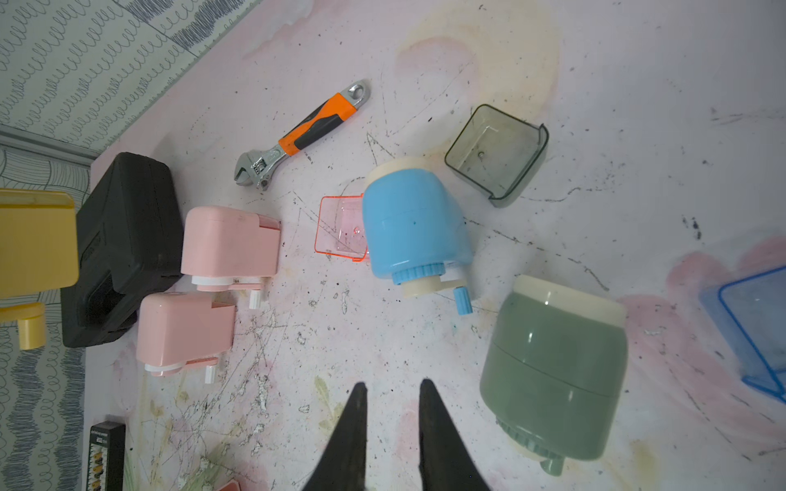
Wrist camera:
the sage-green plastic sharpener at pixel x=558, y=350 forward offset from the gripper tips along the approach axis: 2.6 cm.
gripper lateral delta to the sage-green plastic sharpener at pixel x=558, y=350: Right 7.4 cm.
